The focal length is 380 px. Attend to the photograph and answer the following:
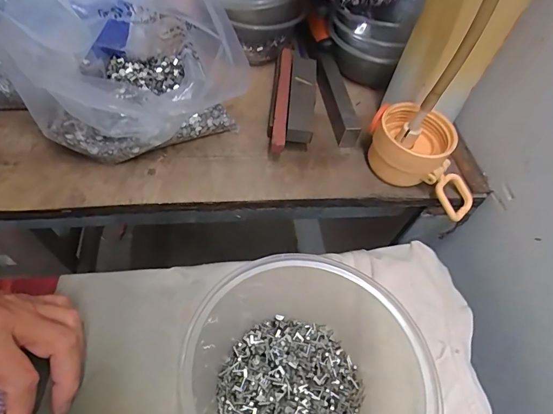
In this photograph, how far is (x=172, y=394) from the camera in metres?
0.26

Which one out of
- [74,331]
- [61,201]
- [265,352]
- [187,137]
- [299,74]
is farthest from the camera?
[299,74]

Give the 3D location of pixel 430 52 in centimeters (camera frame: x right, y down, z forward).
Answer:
(14.4, -14.7, 37.2)

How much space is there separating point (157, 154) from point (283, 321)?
0.19 m

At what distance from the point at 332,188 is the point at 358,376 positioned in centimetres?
15.8

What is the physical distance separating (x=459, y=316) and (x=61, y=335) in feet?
1.01

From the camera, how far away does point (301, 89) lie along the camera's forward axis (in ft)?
1.26

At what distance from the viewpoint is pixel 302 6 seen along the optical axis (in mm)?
383

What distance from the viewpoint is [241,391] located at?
26.3cm

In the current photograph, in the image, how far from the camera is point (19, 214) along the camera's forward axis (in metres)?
0.30

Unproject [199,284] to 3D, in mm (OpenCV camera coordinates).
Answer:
(-64, 64, 309)

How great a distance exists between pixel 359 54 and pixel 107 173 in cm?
27.8

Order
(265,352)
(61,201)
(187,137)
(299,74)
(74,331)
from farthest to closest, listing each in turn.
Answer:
(299,74)
(187,137)
(61,201)
(265,352)
(74,331)

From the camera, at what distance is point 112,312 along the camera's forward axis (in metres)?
0.28

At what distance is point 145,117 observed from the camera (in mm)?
325

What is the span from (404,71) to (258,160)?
0.18 metres

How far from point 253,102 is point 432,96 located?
179 millimetres

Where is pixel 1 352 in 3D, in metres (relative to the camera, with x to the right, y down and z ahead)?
(-0.163, 0.087, 0.213)

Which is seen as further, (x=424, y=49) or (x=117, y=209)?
(x=424, y=49)

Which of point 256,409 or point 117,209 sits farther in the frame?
point 117,209

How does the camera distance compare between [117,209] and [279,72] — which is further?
[279,72]

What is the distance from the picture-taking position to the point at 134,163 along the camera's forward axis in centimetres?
33.6

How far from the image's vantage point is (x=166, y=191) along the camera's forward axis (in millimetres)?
322
